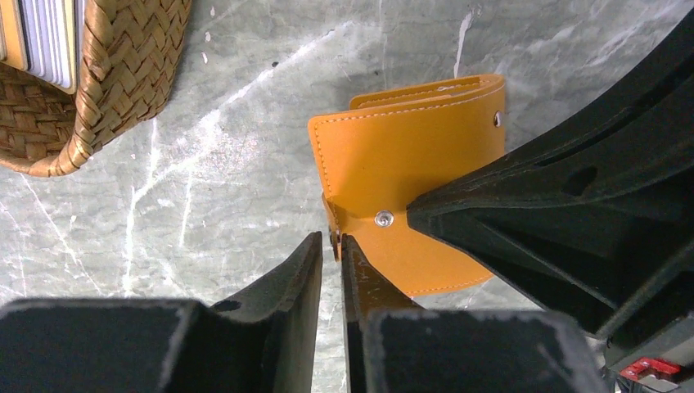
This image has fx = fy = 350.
Operator: Looking at this frame, how far are the fingertips from the woven tray at (59, 126) in centimetres? Leave out the unit.
Robot: 11.9
